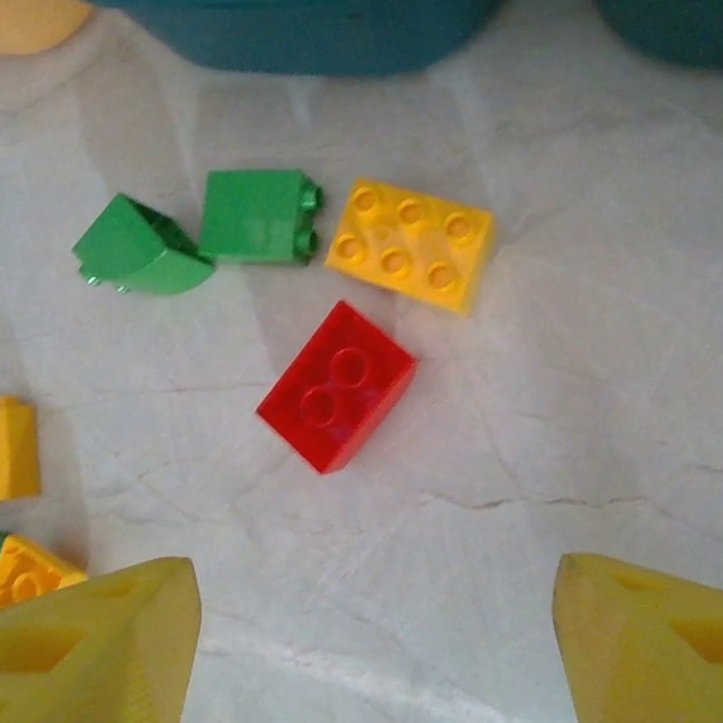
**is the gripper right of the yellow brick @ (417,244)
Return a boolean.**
false

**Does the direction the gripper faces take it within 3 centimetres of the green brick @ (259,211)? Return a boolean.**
false

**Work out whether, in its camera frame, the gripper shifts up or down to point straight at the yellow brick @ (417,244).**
up

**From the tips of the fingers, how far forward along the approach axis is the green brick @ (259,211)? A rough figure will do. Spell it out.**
fourteen centimetres

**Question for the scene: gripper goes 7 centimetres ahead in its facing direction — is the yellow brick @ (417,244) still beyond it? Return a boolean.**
true

